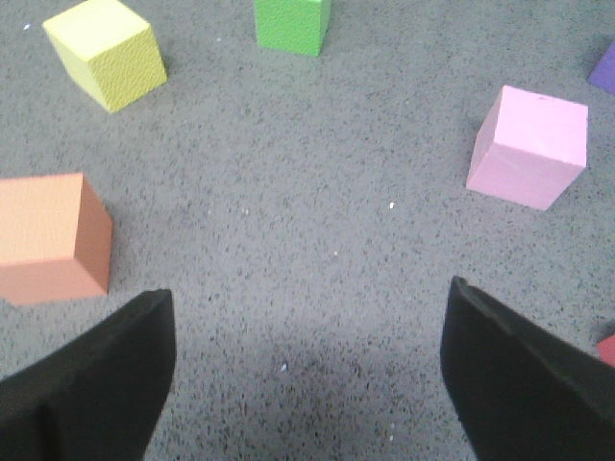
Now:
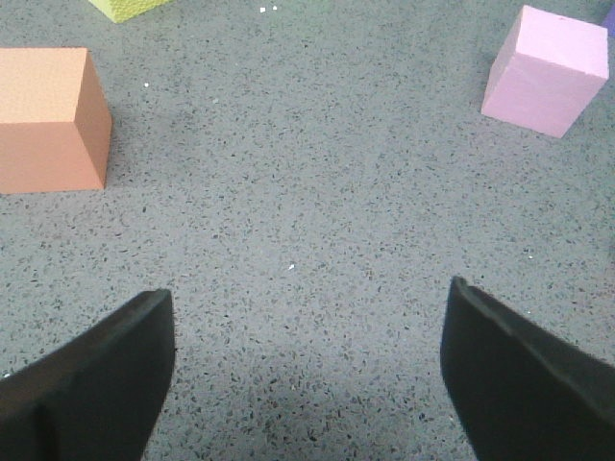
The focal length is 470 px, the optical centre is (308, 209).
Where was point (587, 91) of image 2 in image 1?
[566, 175]
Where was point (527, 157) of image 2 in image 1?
[511, 234]
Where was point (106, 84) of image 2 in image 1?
[105, 182]
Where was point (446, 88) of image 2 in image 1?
[432, 162]
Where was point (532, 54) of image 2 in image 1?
[510, 143]
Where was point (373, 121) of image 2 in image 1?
[361, 203]
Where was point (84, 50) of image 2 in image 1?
[80, 176]
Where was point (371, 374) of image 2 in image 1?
out of view
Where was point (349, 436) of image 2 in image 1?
out of view
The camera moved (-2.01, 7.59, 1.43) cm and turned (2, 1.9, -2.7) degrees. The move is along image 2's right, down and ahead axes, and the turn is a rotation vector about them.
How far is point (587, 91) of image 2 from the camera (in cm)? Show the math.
Match in image 1: (566, 175)
Lens distortion: small
Without the rotation = (566, 175) rotated by (-2, -1.9, 2.7) degrees = (547, 203)
Parallax in y = 203 - 91 = 112 px
Pixels from centre = 203 - 209 = -6 px
Depth = (focal length × move down - pixels from centre × move ahead) / parallax = (470 × 7.59 - (-6) × 1.43) / 112 = (3567.3 - (-8.58)) / 112 = 3575.88 / 112 = 31.9 cm
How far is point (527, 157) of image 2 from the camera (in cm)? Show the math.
Match in image 1: (511, 234)
Lens distortion: small
Without the rotation = (511, 234) rotated by (-2, -1.9, 2.7) degrees = (492, 259)
Parallax in y = 259 - 157 = 102 px
Pixels from centre = 259 - 209 = 50 px
Depth = (focal length × move down - pixels from centre × move ahead) / parallax = (470 × 7.59 - 50 × 1.43) / 102 = (3567.3 - 71.5) / 102 = 3495.8 / 102 = 34.3 cm
